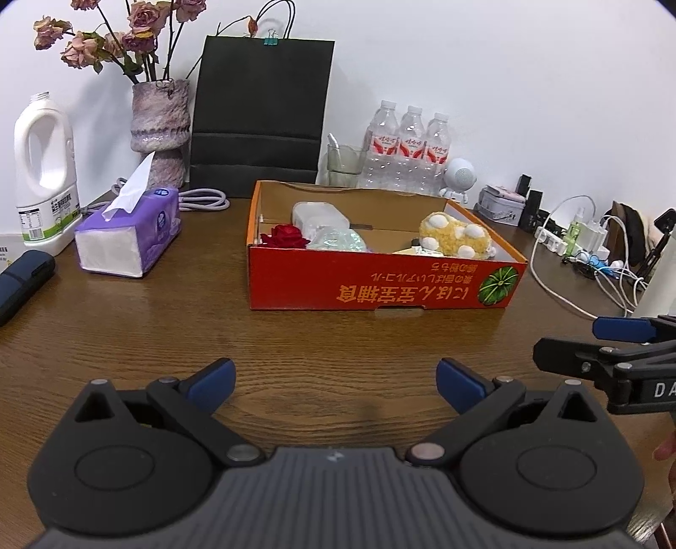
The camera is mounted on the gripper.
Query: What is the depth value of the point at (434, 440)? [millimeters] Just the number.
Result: 64
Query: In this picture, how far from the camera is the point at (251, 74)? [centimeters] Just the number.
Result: 46.5
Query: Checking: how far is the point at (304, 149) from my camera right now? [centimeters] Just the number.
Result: 55.0
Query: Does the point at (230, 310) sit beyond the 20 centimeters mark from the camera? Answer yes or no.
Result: Yes.
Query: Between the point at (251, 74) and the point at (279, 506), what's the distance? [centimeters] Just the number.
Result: 60.8
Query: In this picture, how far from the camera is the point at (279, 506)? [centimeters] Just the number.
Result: 4.4
